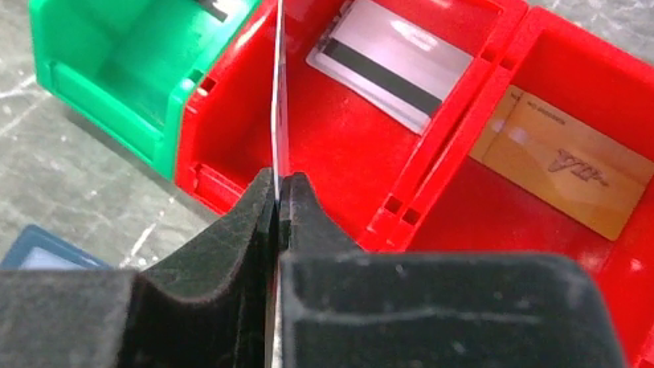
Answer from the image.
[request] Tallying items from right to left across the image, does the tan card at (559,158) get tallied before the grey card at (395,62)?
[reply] yes
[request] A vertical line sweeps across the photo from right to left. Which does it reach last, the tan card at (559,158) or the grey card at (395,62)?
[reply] the grey card
